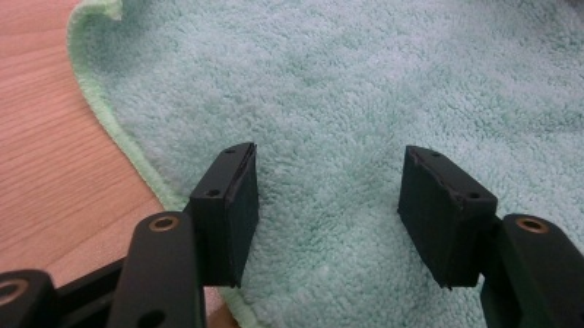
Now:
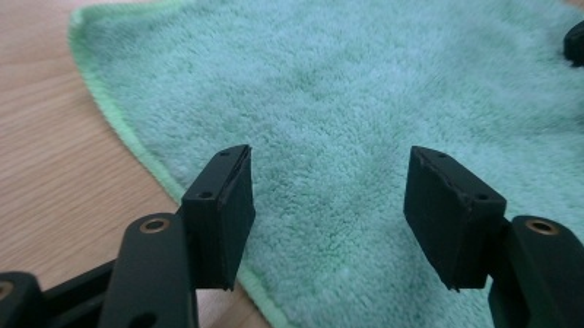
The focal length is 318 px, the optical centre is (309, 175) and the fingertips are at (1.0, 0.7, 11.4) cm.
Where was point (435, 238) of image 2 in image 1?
[429, 237]
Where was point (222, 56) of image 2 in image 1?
[211, 35]
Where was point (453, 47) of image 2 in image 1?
[460, 36]
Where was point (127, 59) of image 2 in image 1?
[115, 32]
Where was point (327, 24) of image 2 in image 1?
[326, 7]
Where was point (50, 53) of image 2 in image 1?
[35, 26]
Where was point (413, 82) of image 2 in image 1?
[414, 69]
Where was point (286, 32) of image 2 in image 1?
[282, 15]
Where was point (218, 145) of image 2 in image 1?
[196, 126]
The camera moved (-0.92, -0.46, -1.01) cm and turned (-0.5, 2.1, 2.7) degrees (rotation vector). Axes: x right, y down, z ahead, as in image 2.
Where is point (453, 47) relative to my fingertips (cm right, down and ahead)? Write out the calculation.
In image 1: (460, 36)
Lens distortion: small
Without the rotation = (460, 36) rotated by (0.5, -2.1, -2.7) degrees = (440, 28)
Parallax in y = 28 - 47 = -19 px
Pixels from centre = 28 - 175 = -147 px
Depth = (focal length × move down - pixels from centre × move ahead) / parallax = (318 × (-0.46) - (-147) × (-1.01)) / (-19) = (-146.28 - 148.47) / (-19) = -294.75 / (-19) = 15.5 cm
Right of the camera = (x - centre x) × depth / focal length = (453 - 309) × 15.5 / 318 = 7.0 cm
Down from the camera = (y - centre y) × depth / focal length = (47 - 175) × 15.5 / 318 = -6.2 cm
Offset = (right, down, depth) - fingertips = (7.0, -6.2, 15.5) - (1.0, 0.7, 11.4) = (6.0, -6.9, 4.1) cm
Is that point where the fingertips would close? no
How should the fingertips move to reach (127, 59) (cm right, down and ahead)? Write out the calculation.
In image 1: (115, 32)
Lens distortion: small
Without the rotation = (115, 32) rotated by (0.5, -2.1, -2.7) degrees = (91, 35)
Parallax in x = 91 - 127 = -36 px
Pixels from centre = 91 - 309 = -218 px
Depth = (focal length × move right - pixels from centre × move ahead) / parallax = (318 × (-0.92) - (-218) × (-1.01)) / (-36) = (-292.56 - 220.18) / (-36) = -512.74 / (-36) = 14.2 cm
Right of the camera = (x - centre x) × depth / focal length = (127 - 309) × 14.2 / 318 = -8.1 cm
Down from the camera = (y - centre y) × depth / focal length = (59 - 175) × 14.2 / 318 = -5.2 cm
Offset = (right, down, depth) - fingertips = (-8.1, -5.2, 14.2) - (1.0, 0.7, 11.4) = (-9.1, -5.9, 2.8) cm
Is that point where the fingertips would close? no
